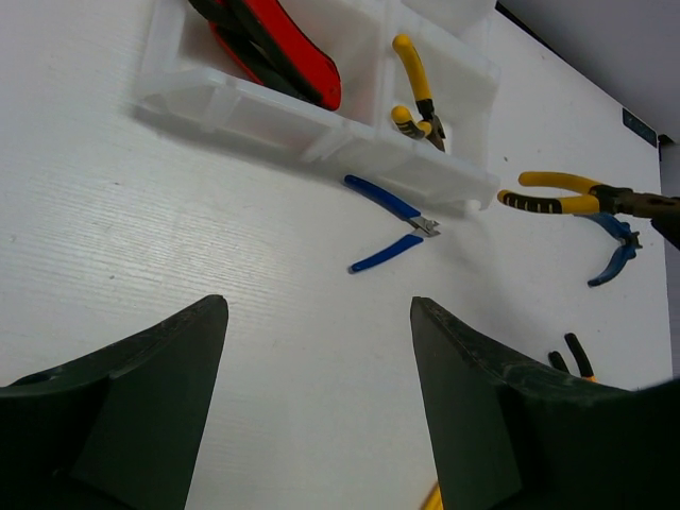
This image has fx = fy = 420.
farther item, pixel (66, 492) vs pixel (301, 257): pixel (301, 257)
camera distance difference pixel (225, 60) vs pixel (557, 486) (millimetres): 301
extra camera distance pixel (349, 468) compared to pixel (494, 434) (millimetres): 283
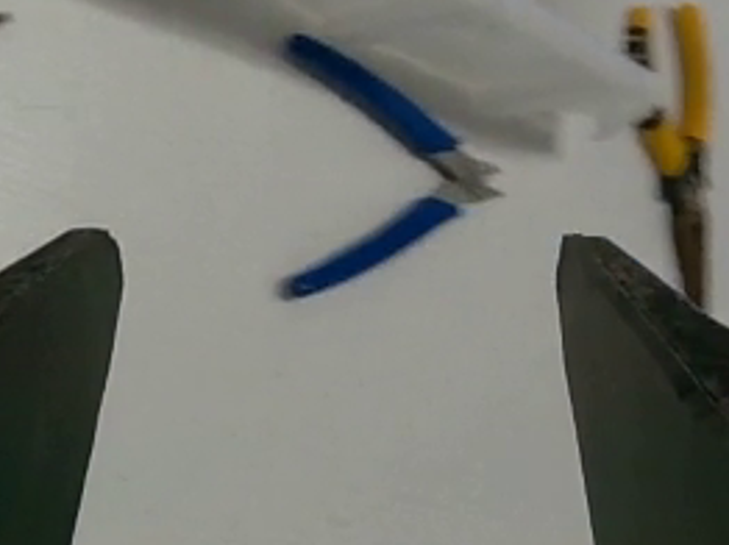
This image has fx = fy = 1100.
farther item, pixel (627, 201) vs pixel (168, 373): pixel (627, 201)
camera distance difference pixel (691, 62) vs pixel (379, 446) (millimetres): 148
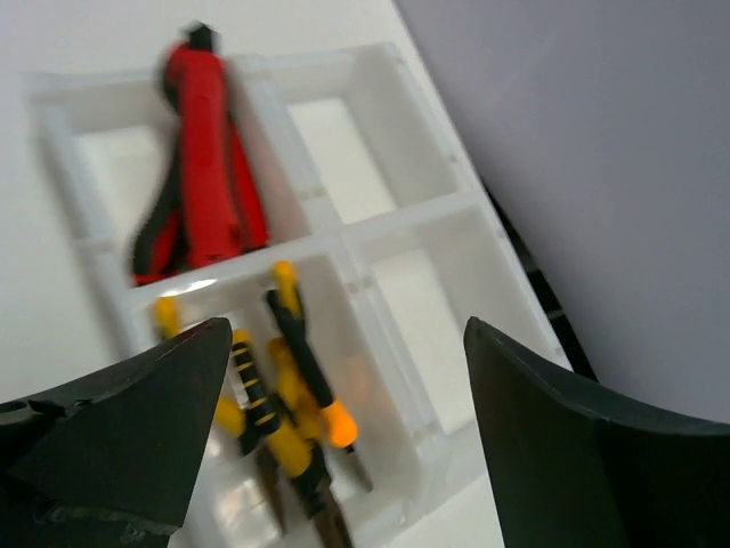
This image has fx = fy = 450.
farther item, pixel (480, 371) vs pixel (654, 279): pixel (654, 279)
camera distance difference pixel (69, 297) vs pixel (19, 521) (millimetres): 208
